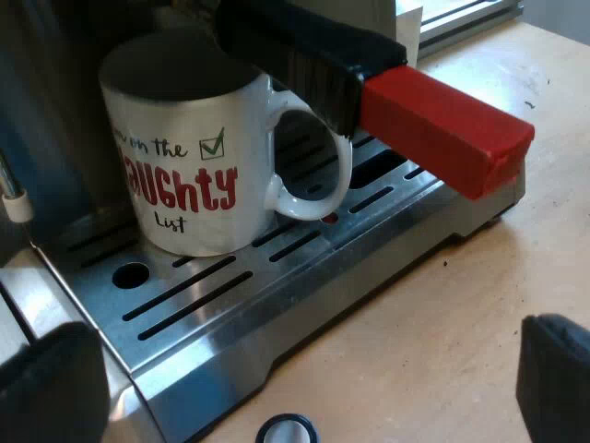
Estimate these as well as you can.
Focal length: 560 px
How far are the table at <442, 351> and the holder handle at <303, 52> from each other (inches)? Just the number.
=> 8.5
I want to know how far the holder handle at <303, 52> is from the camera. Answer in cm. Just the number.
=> 17.2
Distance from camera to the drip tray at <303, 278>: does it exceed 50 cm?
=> No
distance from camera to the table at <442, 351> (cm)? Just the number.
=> 32.8
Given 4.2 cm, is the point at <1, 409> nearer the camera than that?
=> No
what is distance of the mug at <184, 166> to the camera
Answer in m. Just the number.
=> 0.262
